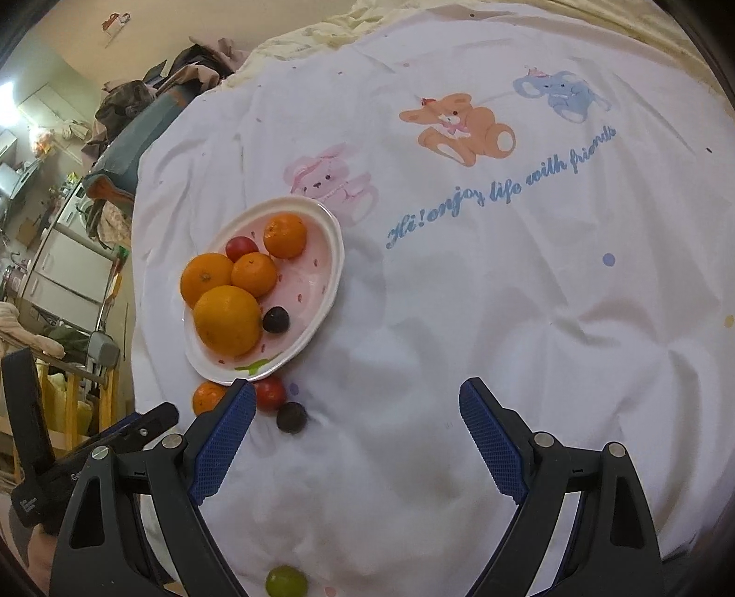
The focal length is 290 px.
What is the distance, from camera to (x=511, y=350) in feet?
0.531

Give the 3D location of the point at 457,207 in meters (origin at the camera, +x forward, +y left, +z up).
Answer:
(0.208, -0.071, 0.071)

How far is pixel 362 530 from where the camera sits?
14.2 centimetres

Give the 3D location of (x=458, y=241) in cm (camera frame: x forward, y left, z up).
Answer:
(19.8, -6.6, 4.1)

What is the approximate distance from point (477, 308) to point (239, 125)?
548 millimetres

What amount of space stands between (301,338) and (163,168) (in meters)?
0.489

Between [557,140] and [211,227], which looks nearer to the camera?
[557,140]

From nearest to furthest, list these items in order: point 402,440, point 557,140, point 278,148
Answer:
point 402,440 < point 557,140 < point 278,148

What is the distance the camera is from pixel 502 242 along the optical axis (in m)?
0.192

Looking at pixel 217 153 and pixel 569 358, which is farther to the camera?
pixel 217 153

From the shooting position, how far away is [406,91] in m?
0.308

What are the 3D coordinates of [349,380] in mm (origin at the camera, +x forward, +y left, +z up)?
(198, 13, -59)

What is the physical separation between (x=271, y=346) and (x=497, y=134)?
11.74 inches

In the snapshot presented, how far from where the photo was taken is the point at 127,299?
149.3 cm

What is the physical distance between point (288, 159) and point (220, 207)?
116 millimetres

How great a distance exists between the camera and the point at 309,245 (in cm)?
26.9

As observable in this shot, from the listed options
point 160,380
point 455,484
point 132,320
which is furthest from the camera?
point 132,320

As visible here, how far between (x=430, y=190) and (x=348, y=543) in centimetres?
27.7

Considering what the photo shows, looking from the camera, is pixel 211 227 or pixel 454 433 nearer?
pixel 454 433

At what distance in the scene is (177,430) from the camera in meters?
0.220

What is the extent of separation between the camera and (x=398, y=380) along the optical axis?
0.181 m

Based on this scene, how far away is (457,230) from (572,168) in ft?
0.436

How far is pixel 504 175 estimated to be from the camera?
21.6cm
